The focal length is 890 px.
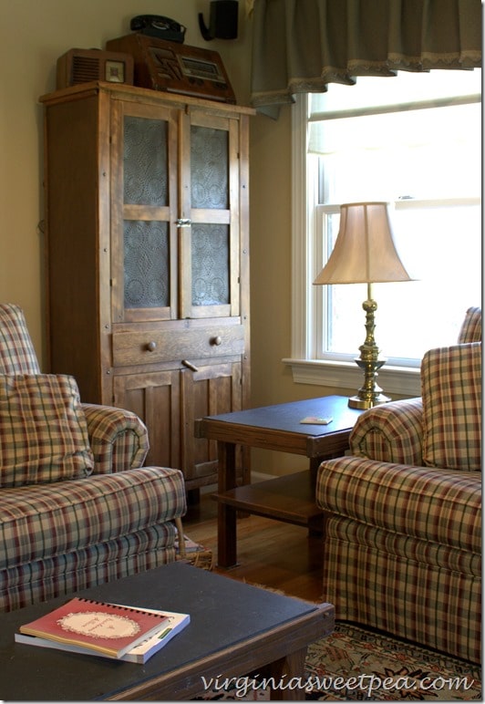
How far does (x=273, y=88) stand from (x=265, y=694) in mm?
2882

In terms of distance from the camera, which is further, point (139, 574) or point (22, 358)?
point (22, 358)

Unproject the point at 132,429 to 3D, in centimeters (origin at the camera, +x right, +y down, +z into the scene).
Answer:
(-37, 26, 295)

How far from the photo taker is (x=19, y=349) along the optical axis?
10.2 ft

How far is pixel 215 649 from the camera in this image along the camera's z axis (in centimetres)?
168

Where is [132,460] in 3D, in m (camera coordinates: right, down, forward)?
(-0.36, 0.36, 2.95)

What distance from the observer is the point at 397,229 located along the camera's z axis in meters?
3.60

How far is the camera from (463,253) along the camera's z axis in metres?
3.82

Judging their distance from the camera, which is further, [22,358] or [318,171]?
[318,171]

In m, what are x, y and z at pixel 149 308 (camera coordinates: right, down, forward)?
(-0.39, -0.18, 3.72)

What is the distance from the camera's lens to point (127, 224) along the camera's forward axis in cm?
363

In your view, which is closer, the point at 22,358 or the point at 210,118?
the point at 22,358

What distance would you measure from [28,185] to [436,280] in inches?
71.6

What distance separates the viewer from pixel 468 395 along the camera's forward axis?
2789mm

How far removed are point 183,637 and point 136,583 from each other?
330mm

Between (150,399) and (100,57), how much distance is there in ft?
4.75

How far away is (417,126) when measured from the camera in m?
3.86

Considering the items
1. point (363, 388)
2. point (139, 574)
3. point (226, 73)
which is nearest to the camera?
point (139, 574)

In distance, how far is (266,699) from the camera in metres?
2.23

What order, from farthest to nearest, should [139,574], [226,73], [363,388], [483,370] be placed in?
[226,73] → [363,388] → [483,370] → [139,574]

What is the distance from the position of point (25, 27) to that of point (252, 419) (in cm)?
194

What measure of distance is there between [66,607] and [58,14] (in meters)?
2.90

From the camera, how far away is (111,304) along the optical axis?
358cm
